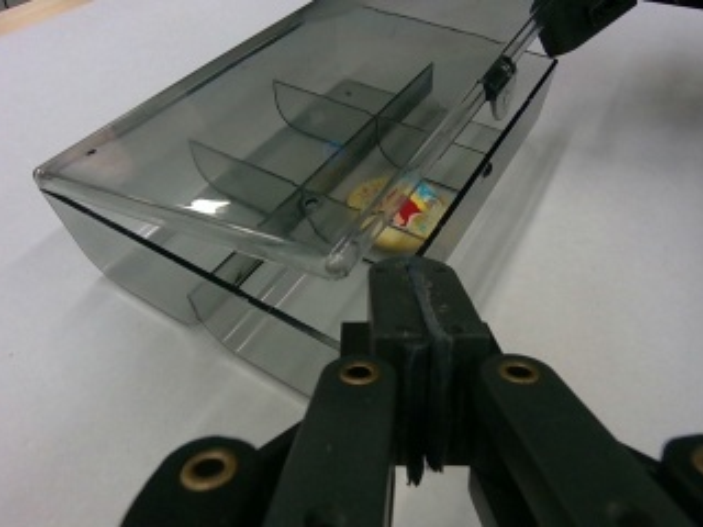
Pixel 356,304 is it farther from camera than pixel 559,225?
nope
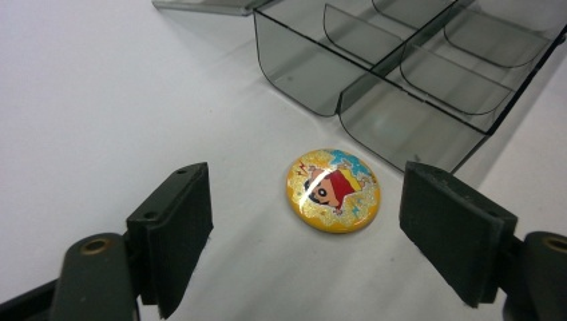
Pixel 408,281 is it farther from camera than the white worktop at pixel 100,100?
nope
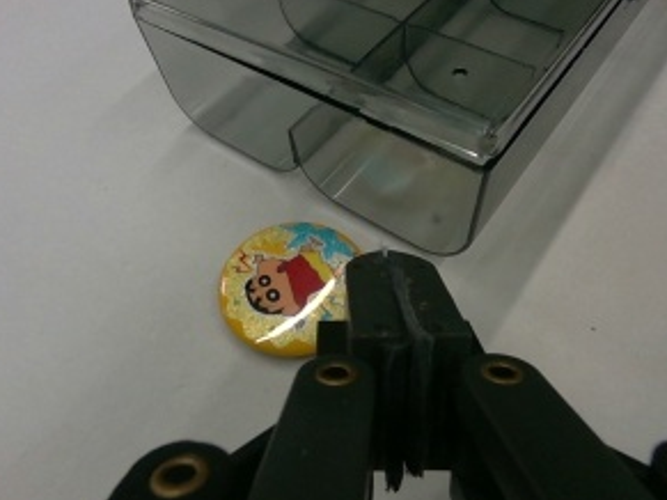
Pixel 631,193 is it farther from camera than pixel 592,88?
nope
